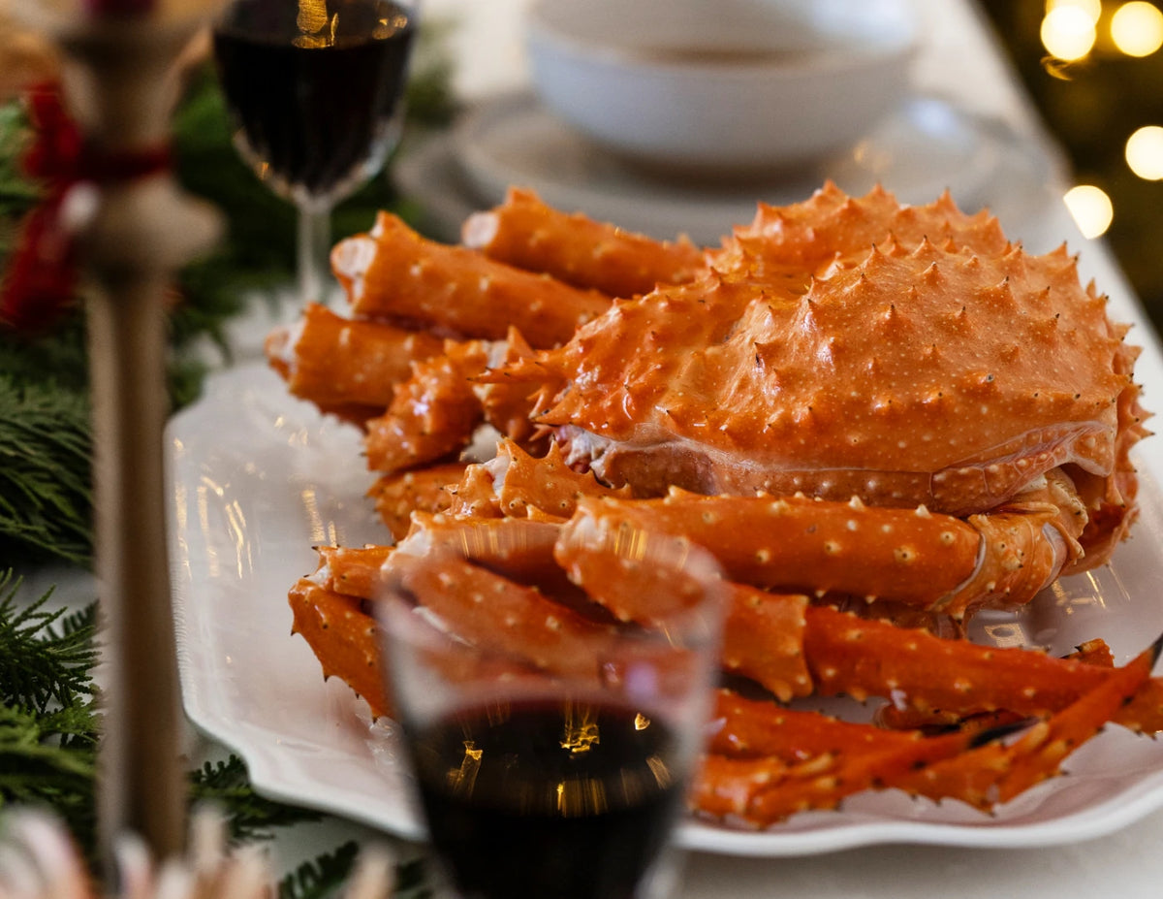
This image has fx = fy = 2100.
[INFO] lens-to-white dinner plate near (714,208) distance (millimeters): 887
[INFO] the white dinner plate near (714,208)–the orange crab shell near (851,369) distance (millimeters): 340
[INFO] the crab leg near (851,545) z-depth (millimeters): 541
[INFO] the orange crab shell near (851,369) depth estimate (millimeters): 557
